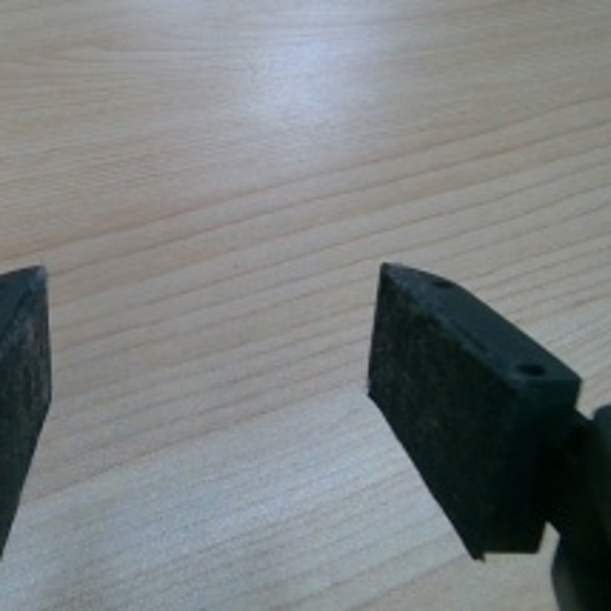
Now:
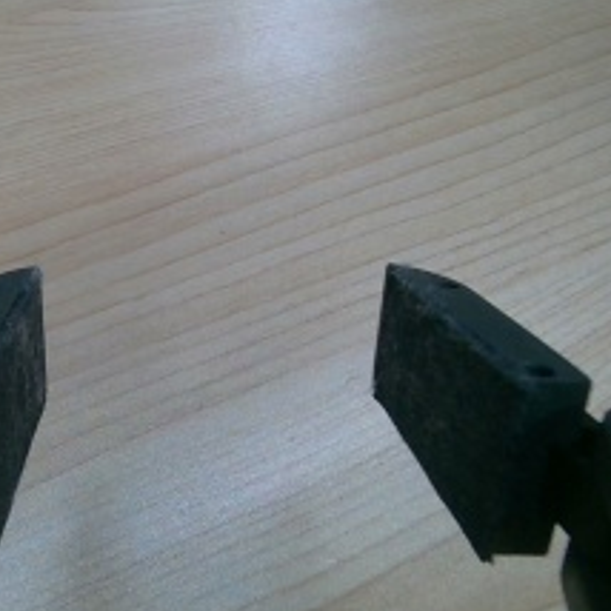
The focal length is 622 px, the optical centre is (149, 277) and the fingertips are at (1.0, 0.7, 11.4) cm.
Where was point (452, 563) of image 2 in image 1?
[440, 592]
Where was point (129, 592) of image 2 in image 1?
[133, 601]
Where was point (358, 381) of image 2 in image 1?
[359, 414]
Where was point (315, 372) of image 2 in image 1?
[319, 403]
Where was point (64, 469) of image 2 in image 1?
[75, 480]
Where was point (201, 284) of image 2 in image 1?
[213, 313]
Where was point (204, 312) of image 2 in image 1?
[215, 341]
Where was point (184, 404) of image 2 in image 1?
[192, 425]
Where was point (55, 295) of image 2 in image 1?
[74, 315]
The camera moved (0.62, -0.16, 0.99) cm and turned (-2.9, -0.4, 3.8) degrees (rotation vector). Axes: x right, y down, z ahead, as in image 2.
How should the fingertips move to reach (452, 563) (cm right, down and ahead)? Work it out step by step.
Same point in image 1: (440, 592)
Lens distortion: small
Corrected for the turn = (440, 592) rotated by (2.9, 0.4, -3.8) degrees = (457, 535)
Parallax in y = 535 − 563 = -28 px
Pixels from centre = 535 − 277 = 258 px
Depth = (focal length × move down − pixels from centre × move ahead) / parallax = (622 × (-0.16) − 258 × 0.99) / (-28) = (-99.52 − 255.42) / (-28) = -354.94 / (-28) = 12.7 cm
Right of the camera = (x − centre x) × depth / focal length = (452 − 149) × 12.7 / 622 = 6.2 cm
Down from the camera = (y − centre y) × depth / focal length = (563 − 277) × 12.7 / 622 = 5.8 cm
From the fingertips = (right, down, depth) − fingertips = (6.2, 5.8, 12.7) − (1.0, 0.7, 11.4) = (5.2, 5.1, 1.3) cm
Between the fingers? no
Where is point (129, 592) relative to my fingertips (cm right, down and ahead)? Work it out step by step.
Same point in image 1: (133, 601)
Lens distortion: small
Corrected for the turn = (133, 601) rotated by (2.9, 0.4, -3.8) degrees = (158, 562)
Parallax in y = 562 − 592 = -30 px
Pixels from centre = 562 − 277 = 285 px
Depth = (focal length × move down − pixels from centre × move ahead) / parallax = (622 × (-0.16) − 285 × 0.99) / (-30) = (-99.52 − 282.15) / (-30) = -381.67 / (-30) = 12.7 cm
Right of the camera = (x − centre x) × depth / focal length = (129 − 149) × 12.7 / 622 = -0.4 cm
Down from the camera = (y − centre y) × depth / focal length = (592 − 277) × 12.7 / 622 = 6.4 cm
From the fingertips = (right, down, depth) − fingertips = (-0.4, 6.4, 12.7) − (1.0, 0.7, 11.4) = (-1.4, 5.7, 1.3) cm
Between the fingers? no
